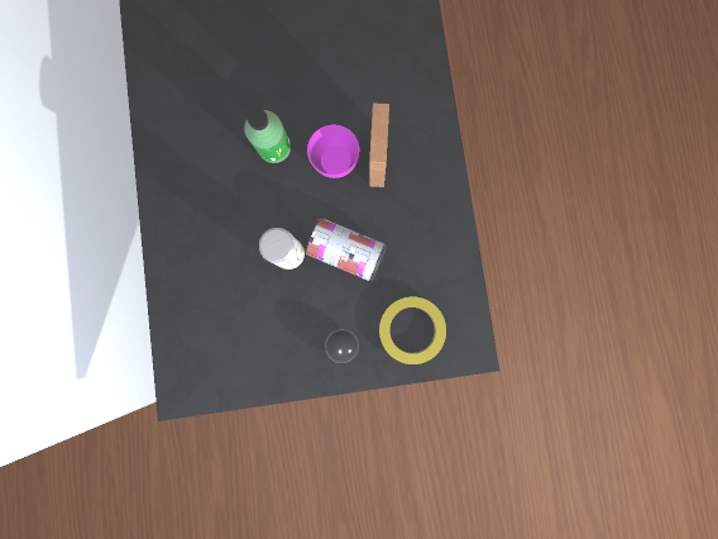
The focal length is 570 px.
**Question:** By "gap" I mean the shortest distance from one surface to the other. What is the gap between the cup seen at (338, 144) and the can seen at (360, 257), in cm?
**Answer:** around 6.9 centimetres

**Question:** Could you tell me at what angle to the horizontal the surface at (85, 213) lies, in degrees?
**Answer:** around 90°

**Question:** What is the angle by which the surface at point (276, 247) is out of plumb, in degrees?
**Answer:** around 90°

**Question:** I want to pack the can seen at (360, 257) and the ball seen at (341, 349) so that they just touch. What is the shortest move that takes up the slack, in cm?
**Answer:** around 8.7 centimetres

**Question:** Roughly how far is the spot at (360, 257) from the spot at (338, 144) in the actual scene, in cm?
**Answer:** around 21.6 centimetres

